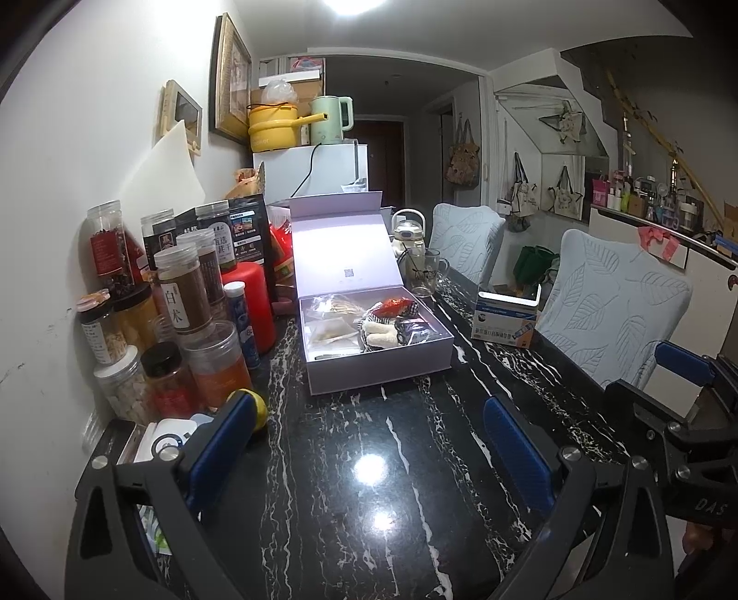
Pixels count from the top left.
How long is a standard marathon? A standard marathon is 42.195 kilometres long, or about 26.2 miles.
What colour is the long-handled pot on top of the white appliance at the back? The long-handled pot is yellow.
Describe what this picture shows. A home interior is seen past dark gripper parts, with an open box of items, a cluster of jars and a small carton on a glossy surface, and seating, bags and a staircase beyond.
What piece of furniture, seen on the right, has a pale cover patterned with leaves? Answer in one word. Chair
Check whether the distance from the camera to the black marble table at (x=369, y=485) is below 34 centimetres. Yep.
